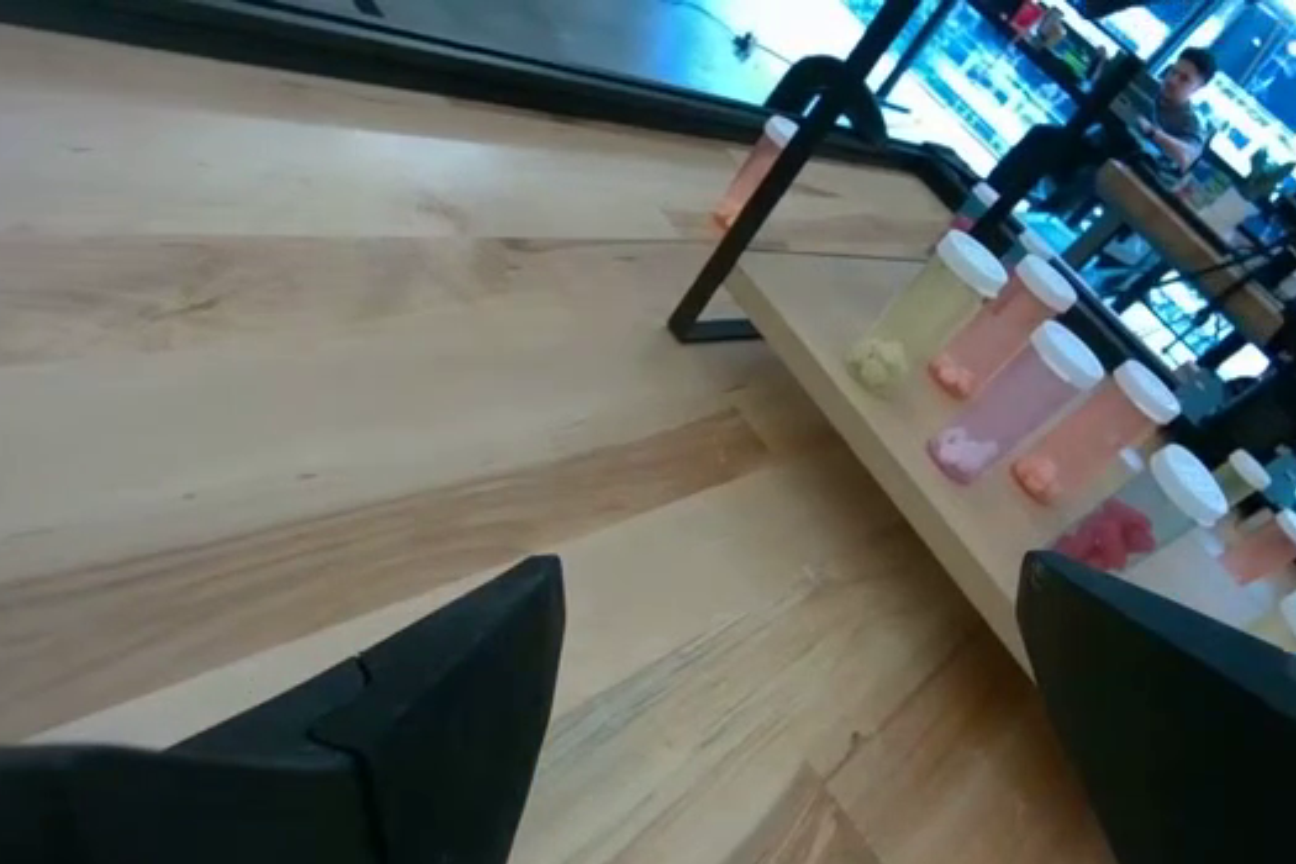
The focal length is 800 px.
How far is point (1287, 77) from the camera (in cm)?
316.4
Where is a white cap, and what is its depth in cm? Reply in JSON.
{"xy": [1186, 480], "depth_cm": 24.6}
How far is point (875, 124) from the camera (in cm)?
63.7
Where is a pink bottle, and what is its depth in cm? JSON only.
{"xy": [1052, 369], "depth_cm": 26.4}
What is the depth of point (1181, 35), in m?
3.221
